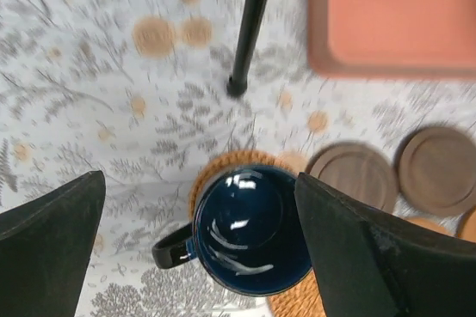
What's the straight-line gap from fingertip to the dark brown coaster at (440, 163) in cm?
28.6 cm
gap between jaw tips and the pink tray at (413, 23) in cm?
28.7 cm
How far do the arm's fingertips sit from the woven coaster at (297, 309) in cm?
23.4 cm
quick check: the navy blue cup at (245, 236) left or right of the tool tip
Right
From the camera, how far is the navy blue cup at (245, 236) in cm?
30.5 cm
